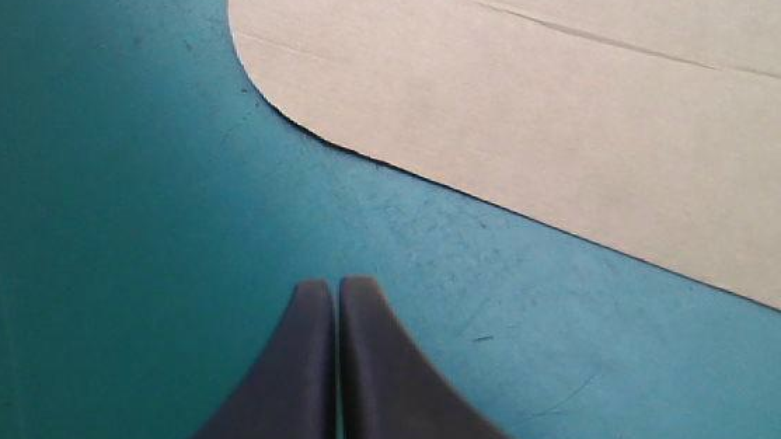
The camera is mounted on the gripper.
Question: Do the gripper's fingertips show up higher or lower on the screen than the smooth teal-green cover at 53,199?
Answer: Lower.

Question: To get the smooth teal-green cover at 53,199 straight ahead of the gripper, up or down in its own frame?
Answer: Down.

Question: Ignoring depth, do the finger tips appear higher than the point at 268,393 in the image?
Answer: Yes.

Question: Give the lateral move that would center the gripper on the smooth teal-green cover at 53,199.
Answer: Left by 0.15 m.

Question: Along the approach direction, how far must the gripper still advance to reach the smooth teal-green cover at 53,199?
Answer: Around 0.26 m.

